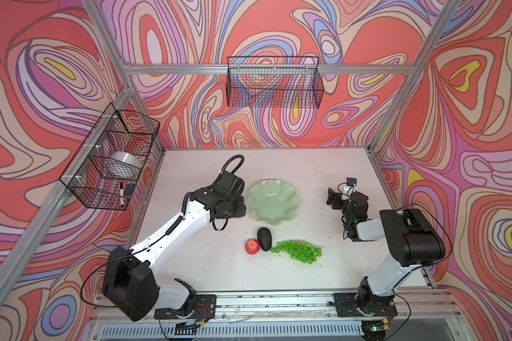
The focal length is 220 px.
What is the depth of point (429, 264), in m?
0.505
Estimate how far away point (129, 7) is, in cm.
76.2
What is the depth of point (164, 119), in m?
1.122
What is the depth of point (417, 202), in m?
0.936
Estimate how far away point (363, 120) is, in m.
1.160
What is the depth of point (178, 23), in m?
0.813
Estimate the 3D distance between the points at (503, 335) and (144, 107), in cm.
149.6
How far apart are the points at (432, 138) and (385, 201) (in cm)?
32.9
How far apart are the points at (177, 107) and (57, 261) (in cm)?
74.4
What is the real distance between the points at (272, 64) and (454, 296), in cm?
109.1
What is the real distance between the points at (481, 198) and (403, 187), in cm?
35.9
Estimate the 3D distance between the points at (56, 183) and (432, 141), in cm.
126.2
